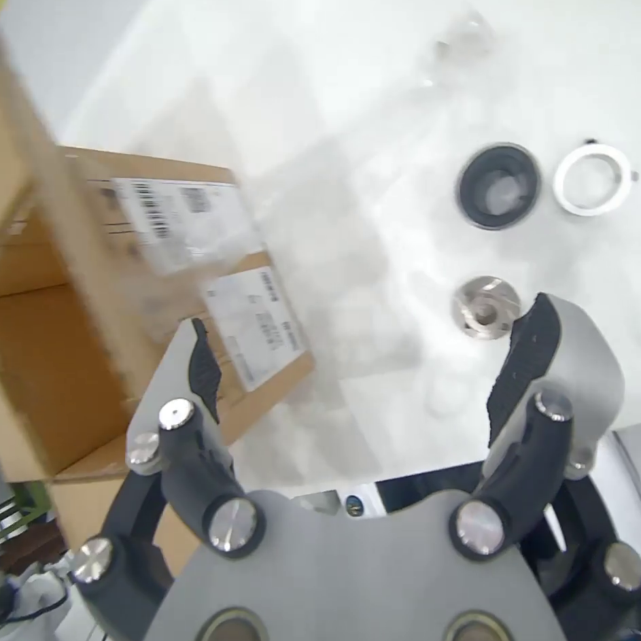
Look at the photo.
depth to the small metal flange:
11 inches
the small metal flange grasp width:
2 inches
